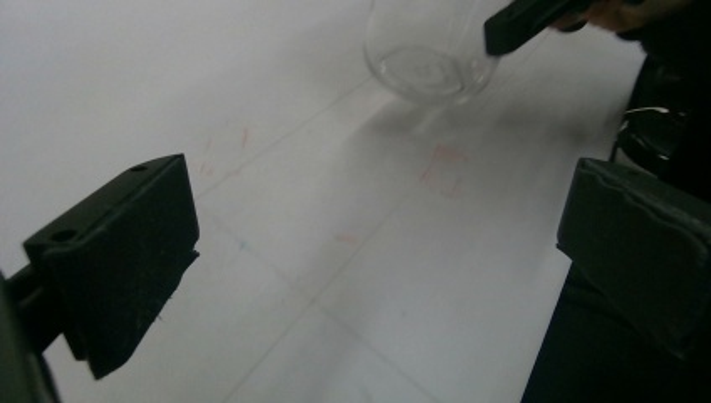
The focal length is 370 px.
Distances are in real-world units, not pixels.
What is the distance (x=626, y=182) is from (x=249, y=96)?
0.243 meters

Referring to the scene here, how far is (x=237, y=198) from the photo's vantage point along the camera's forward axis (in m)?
0.210

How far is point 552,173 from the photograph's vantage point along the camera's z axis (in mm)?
273

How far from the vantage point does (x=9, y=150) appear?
20.1cm

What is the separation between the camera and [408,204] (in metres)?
0.230

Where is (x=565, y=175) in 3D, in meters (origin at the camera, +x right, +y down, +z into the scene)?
(0.159, -0.020, 0.274)

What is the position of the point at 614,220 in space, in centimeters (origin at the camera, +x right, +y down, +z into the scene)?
(5.2, 0.4, 7.2)

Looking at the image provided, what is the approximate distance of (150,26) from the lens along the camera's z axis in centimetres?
29.6

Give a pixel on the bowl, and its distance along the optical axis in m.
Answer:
(428, 57), 0.333 m

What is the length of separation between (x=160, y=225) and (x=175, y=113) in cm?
19.9

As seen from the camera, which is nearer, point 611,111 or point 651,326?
point 651,326

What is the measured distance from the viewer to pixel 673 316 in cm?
6.1

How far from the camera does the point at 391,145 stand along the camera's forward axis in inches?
10.19

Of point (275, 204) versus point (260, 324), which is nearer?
point (260, 324)

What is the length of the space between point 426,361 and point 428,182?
0.378ft

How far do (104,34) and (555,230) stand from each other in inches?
14.23

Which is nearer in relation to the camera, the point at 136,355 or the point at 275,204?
the point at 136,355

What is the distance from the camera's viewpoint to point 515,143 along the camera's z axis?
0.286 meters
